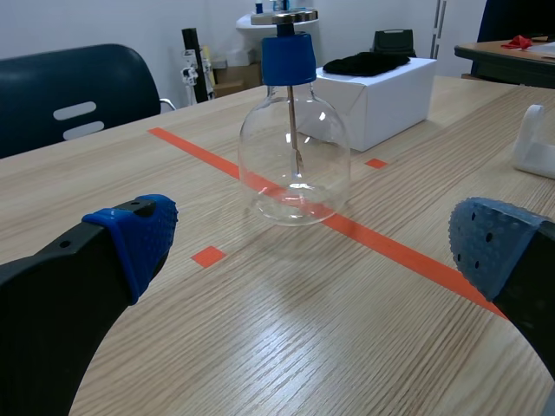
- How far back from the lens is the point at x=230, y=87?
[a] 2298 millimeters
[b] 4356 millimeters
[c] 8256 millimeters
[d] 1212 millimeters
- a
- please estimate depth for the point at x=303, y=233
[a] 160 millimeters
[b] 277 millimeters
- b
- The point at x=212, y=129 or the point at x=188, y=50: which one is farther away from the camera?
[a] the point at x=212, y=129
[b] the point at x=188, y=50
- b
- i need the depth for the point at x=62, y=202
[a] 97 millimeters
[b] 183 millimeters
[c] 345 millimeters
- c
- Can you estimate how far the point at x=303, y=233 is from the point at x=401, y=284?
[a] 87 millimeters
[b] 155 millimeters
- a
